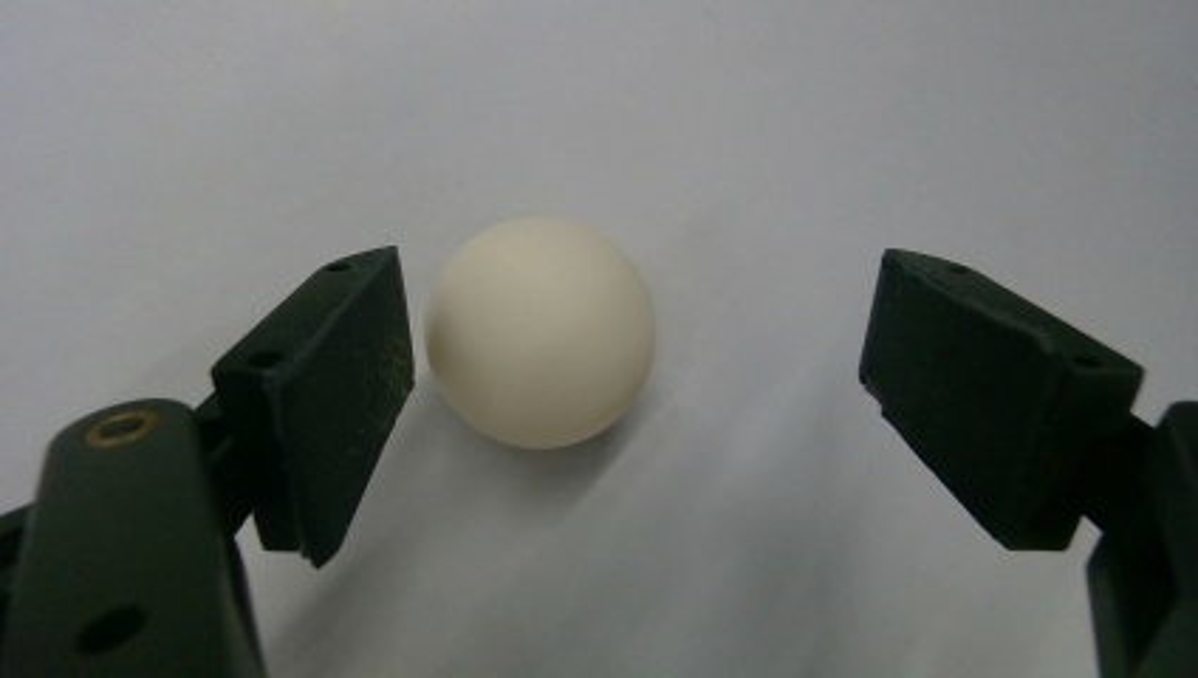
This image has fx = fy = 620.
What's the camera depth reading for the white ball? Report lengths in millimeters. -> 91 mm
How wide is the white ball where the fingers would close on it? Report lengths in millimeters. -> 37 mm
